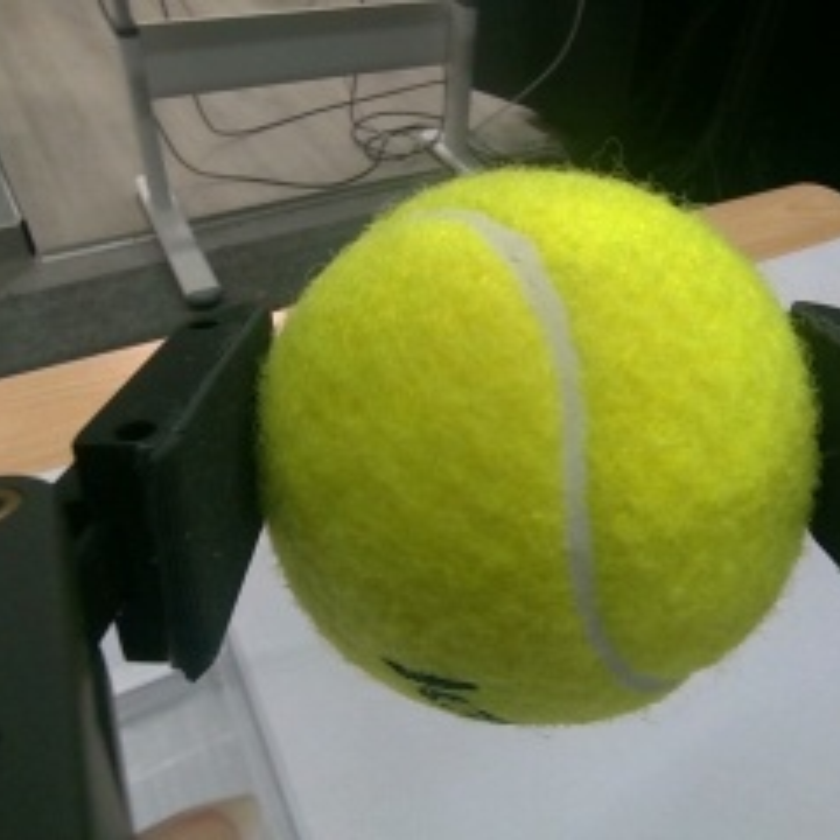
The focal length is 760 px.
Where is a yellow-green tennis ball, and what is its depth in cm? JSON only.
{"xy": [537, 397], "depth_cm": 7.5}
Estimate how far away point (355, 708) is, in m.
0.262
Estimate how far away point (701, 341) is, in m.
0.080
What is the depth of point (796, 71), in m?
1.421
